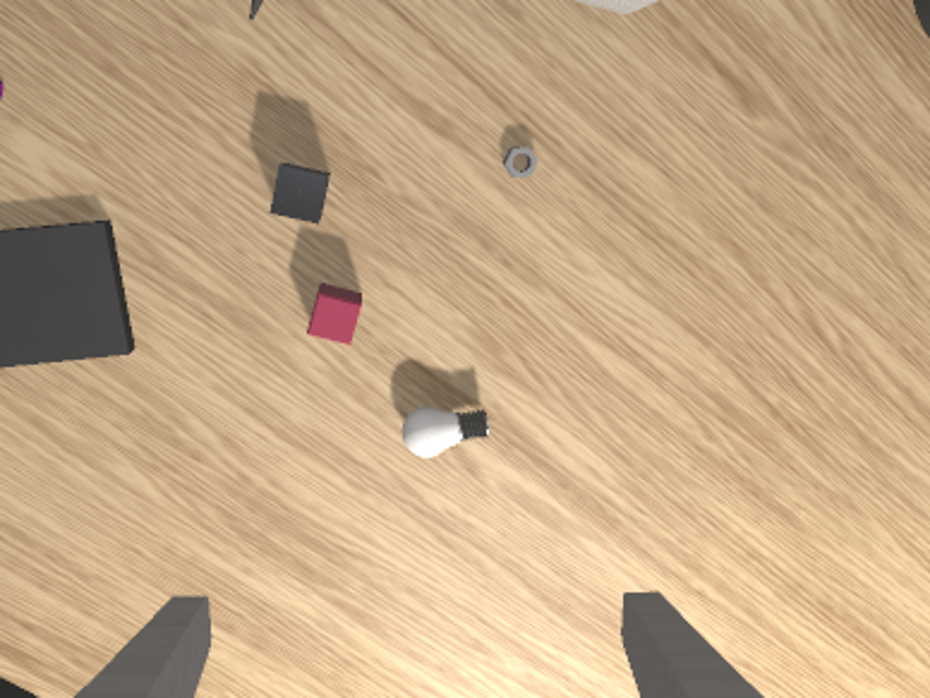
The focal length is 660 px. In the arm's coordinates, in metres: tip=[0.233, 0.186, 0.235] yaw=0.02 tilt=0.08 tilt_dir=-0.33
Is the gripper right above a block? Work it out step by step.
Block: at (300, 193)
Where the gripper would land: (383, 284)
Error right in the image ≈ -0.034 m
Error up in the image ≈ 0.045 m
Image right, in the arm's axes = (cos(yaw), sin(yaw)) = (cos(0.02), sin(0.02)) = (1.000, 0.020)
Image up, in the arm's axes = (-sin(yaw), cos(yaw)) = (-0.020, 1.000)
Move = error right × image right + error up × image up = -0.034 × (1.000, 0.020) + 0.045 × (-0.020, 1.000) = (-0.035, 0.044) m
Goal = tip + move = (0.233, 0.186) + (-0.035, 0.044) = (0.198, 0.230) m
Distance to move = √((-0.035)² + 0.044²) = 0.056 m
Lined up (within 0.02 m)? 0.056 ≥ 0.02, so no
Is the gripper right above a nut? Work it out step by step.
Nut: at (530, 161)
Where the gripper would land: (383, 284)
Error right in the image ≈ 0.066 m
Error up in the image ≈ 0.056 m
Image right, in the arm's axes = (cos(yaw), sin(yaw)) = (cos(0.02), sin(0.02)) = (1.000, 0.020)
Image up, in the arm's axes = (-sin(yaw), cos(yaw)) = (-0.020, 1.000)
Move = error right × image right + error up × image up = 0.066 × (1.000, 0.020) + 0.056 × (-0.020, 1.000) = (0.065, 0.057) m
Goal = tip + move = (0.233, 0.186) + (0.065, 0.057) = (0.298, 0.243) m
Distance to move = √(0.065² + 0.057²) = 0.086 m
Lined up (within 0.02 m)? 0.086 ≥ 0.02, so no
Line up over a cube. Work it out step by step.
Cube: at (334, 313)
Where the gripper would land: (383, 284)
Error right in the image ≈ -0.021 m
Error up in the image ≈ -0.008 m
Image right, in the arm's axes = (cos(yaw), sin(yaw)) = (cos(0.02), sin(0.02)) = (1.000, 0.020)
Image up, in the arm's axes = (-sin(yaw), cos(yaw)) = (-0.020, 1.000)
Move = error right × image right + error up × image up = -0.021 × (1.000, 0.020) + (-0.008) × (-0.020, 1.000) = (-0.021, -0.008) m
Goal = tip + move = (0.233, 0.186) + (-0.021, -0.008) = (0.212, 0.178) m
Distance to move = √((-0.021)² + (-0.008)²) = 0.022 m
Already lined up (within 0.02 m)? 0.022 ≥ 0.02, so no
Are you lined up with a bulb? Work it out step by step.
Bulb: at (442, 430)
Where the gripper would land: (383, 284)
Error right in the image ≈ 0.026 m
Error up in the image ≈ -0.065 m
Image right, in the arm's axes = (cos(yaw), sin(yaw)) = (cos(0.02), sin(0.02)) = (1.000, 0.020)
Image up, in the arm's axes = (-sin(yaw), cos(yaw)) = (-0.020, 1.000)
Move = error right × image right + error up × image up = 0.026 × (1.000, 0.020) + (-0.065) × (-0.020, 1.000) = (0.027, -0.064) m
Goal = tip + move = (0.233, 0.186) + (0.027, -0.064) = (0.260, 0.122) m
Distance to move = √(0.027² + (-0.064)²) = 0.069 m
Lined up (within 0.02 m)? 0.069 ≥ 0.02, so no
